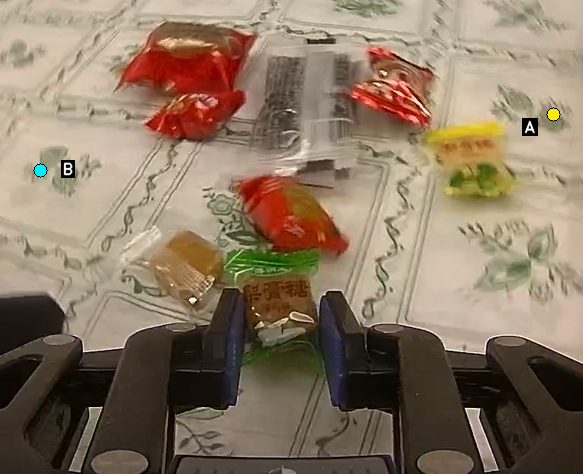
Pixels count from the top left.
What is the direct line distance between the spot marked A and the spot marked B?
24 centimeters

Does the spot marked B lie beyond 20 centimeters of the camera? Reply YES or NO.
YES

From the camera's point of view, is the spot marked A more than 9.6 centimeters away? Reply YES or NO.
YES

